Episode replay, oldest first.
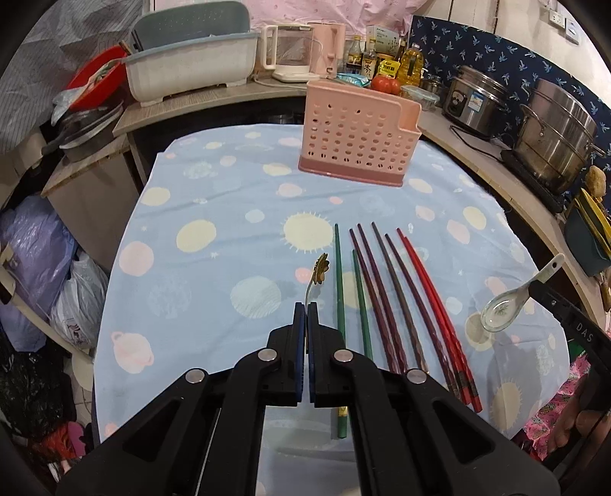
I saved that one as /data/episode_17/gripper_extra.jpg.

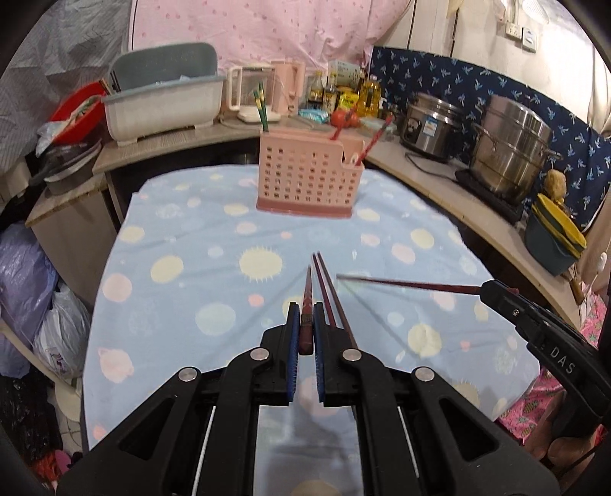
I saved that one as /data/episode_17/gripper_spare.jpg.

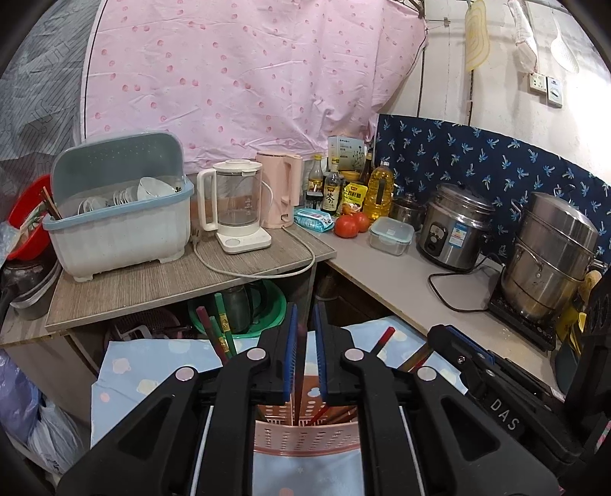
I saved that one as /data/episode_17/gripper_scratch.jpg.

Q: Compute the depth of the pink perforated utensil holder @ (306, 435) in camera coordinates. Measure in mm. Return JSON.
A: {"answer_mm": 194}
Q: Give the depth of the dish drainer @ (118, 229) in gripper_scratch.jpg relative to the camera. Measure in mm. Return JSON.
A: {"answer_mm": 389}
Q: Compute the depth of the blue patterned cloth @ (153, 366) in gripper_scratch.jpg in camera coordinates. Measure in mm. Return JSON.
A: {"answer_mm": 327}
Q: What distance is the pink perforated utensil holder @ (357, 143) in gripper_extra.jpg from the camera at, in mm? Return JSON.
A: {"answer_mm": 331}
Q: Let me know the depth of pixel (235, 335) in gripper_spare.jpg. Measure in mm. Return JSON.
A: {"answer_mm": 242}
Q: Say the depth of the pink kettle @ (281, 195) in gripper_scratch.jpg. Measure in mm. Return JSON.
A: {"answer_mm": 721}
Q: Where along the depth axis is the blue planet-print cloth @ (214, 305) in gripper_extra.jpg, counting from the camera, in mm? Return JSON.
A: {"answer_mm": 213}
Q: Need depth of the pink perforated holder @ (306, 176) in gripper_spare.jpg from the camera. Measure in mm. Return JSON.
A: {"answer_mm": 392}
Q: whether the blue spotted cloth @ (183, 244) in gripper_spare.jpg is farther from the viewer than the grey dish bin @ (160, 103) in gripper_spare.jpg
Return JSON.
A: {"answer": false}
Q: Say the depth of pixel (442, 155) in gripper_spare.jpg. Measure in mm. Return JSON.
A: {"answer_mm": 810}
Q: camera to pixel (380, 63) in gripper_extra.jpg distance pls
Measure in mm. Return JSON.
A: {"answer_mm": 833}
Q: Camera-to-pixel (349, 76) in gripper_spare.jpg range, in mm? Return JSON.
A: {"answer_mm": 1096}
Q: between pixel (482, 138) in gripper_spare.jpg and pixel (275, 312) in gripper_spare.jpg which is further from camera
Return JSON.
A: {"answer": "pixel (482, 138) in gripper_spare.jpg"}
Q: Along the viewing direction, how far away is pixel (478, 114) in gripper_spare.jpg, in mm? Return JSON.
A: {"answer_mm": 738}
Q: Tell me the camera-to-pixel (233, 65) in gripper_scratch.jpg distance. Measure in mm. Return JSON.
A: {"answer_mm": 577}
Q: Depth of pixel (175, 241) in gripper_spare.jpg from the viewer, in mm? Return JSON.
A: {"answer_mm": 337}
